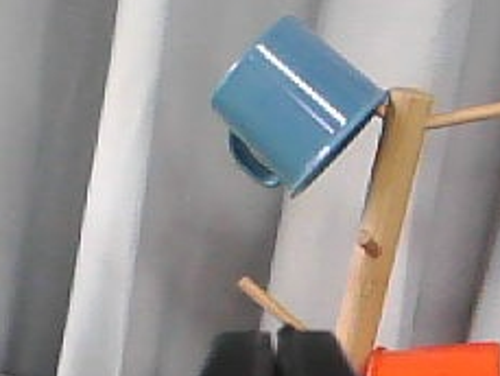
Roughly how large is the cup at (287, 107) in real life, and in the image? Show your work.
Real size ≈ 8.4 cm
Opposite edges: (239, 163), (337, 51)
Size in pixels = sqrt((337 - 239)^2 + (163 - 51)^2) = 149 px
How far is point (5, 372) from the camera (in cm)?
78.7
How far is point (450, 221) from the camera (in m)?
0.677
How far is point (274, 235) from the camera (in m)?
0.723
